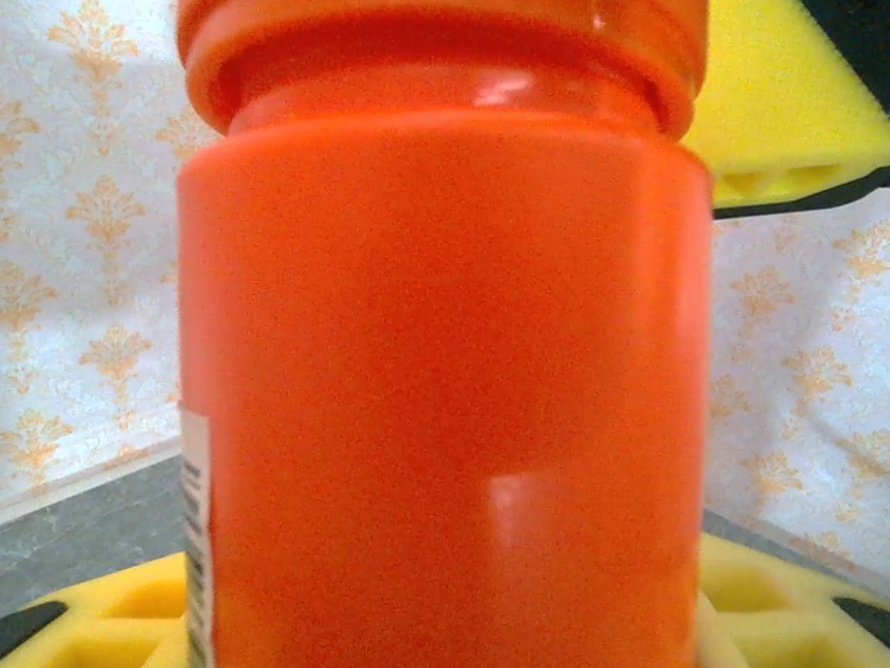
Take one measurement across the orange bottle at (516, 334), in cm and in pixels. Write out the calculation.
Actual size ≈ 5.2 cm
Endpoints: (181, 334), (707, 334)
Size in the image = 707 - 181 = 526 px
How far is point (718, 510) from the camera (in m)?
0.62
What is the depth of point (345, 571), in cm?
4.6
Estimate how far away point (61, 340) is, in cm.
44.5
